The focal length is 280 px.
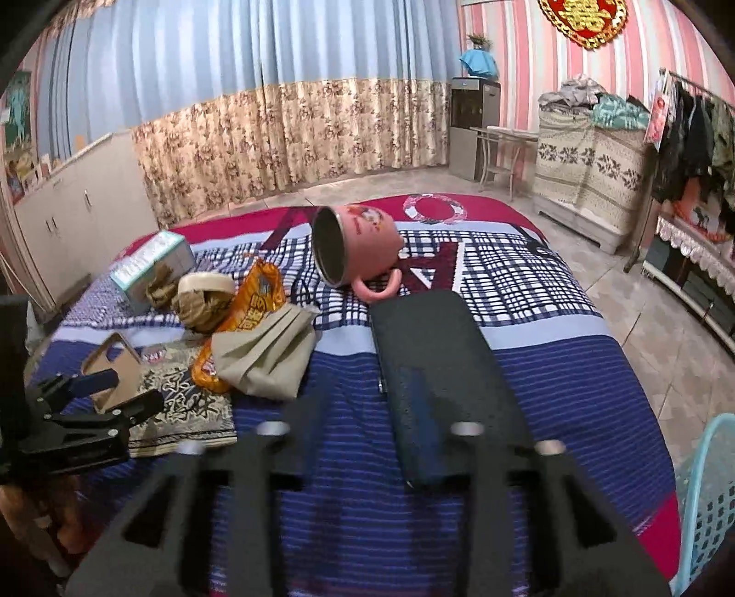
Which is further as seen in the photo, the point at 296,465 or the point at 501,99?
the point at 501,99

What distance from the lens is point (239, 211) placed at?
2009 mm

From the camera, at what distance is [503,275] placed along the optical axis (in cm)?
26.9

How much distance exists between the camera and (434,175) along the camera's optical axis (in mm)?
2491

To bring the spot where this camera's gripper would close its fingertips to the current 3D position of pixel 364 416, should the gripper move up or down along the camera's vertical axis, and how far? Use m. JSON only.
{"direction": "down", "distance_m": 0.039}

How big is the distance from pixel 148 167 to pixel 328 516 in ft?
7.878

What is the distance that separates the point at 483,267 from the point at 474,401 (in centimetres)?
17.2

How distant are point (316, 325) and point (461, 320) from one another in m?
0.119

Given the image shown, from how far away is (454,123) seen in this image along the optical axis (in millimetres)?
2277

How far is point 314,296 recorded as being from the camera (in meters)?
0.261

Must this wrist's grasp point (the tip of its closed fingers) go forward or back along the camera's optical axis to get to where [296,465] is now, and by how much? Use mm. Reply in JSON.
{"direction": "back", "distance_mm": 62}

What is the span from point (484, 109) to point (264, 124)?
187.6 centimetres

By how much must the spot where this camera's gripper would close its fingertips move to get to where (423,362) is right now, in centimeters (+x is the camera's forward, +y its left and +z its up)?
(5.7, -3.6, -0.5)

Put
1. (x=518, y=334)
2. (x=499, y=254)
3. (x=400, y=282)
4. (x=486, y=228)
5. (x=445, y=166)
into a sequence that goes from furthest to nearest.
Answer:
1. (x=445, y=166)
2. (x=486, y=228)
3. (x=499, y=254)
4. (x=400, y=282)
5. (x=518, y=334)

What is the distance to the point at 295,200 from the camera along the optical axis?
2.064 meters

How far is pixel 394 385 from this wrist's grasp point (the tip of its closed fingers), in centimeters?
5.3

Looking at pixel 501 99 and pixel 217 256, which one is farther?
pixel 501 99

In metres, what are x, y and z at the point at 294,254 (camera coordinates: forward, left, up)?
(0.324, 0.087, 0.055)

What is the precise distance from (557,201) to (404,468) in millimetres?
2018

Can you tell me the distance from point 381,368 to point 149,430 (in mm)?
187

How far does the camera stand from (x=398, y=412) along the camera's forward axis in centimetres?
16.2

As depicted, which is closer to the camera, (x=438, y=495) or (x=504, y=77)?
(x=438, y=495)

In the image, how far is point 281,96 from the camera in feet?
5.583

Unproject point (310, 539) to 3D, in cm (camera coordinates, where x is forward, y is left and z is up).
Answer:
(11.1, 3.2, -13.0)

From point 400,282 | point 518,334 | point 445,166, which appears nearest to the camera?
point 518,334

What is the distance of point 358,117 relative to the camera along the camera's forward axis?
2.100m

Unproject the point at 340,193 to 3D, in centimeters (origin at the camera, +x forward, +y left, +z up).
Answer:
(212.1, 22.5, 85.0)
